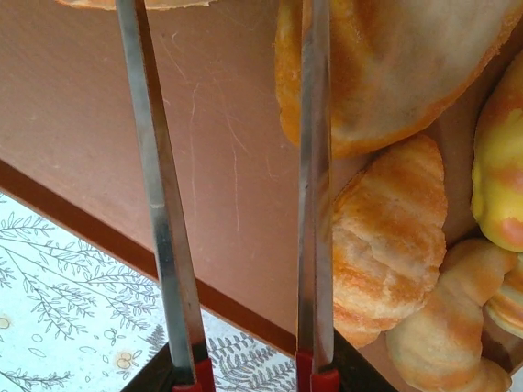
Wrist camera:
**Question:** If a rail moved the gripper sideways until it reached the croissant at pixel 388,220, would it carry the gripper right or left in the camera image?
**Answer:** Right.

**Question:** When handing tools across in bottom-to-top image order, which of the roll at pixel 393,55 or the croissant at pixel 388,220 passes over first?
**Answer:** The croissant.

